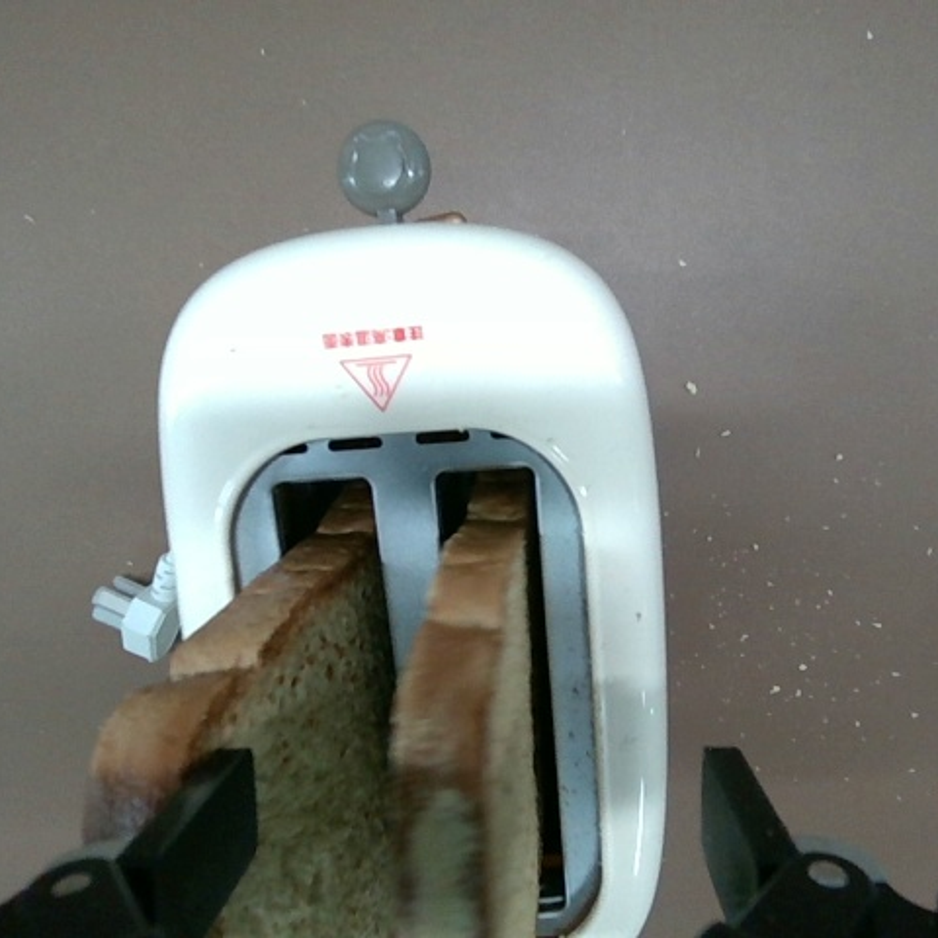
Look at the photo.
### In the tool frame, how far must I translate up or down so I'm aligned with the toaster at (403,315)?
Up 9.9 centimetres.

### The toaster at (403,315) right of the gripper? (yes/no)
No.

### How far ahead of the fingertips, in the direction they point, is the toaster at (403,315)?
2.4 centimetres.

